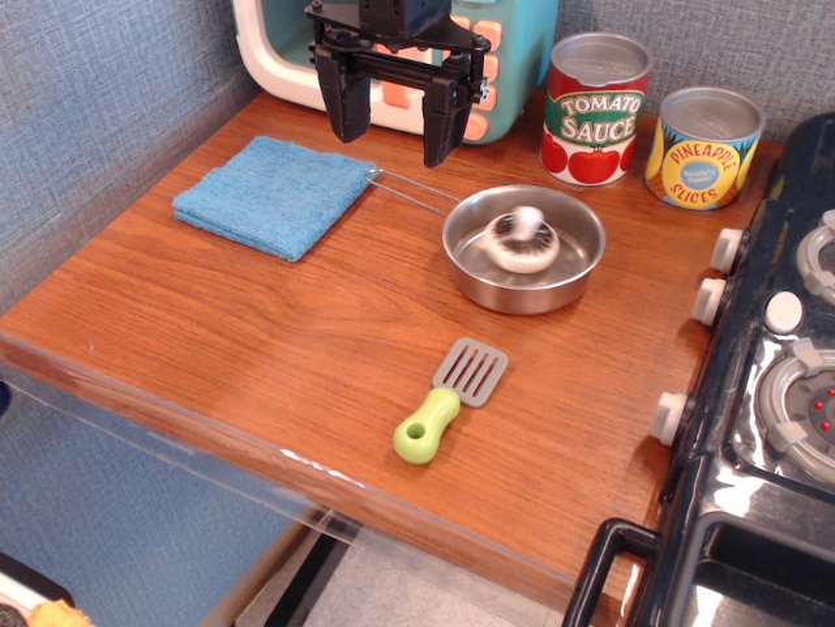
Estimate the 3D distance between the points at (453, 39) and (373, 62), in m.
0.05
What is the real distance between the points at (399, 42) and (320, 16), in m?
0.05
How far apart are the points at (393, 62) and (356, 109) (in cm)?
4.4
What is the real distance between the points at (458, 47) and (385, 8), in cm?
4.0
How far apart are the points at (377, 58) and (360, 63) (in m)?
0.01
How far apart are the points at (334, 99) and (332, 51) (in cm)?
2.6
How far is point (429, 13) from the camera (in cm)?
39.2
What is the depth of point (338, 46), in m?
0.41
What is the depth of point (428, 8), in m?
0.39
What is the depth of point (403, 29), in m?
0.38
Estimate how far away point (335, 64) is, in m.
0.41
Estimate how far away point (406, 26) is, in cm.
37.8
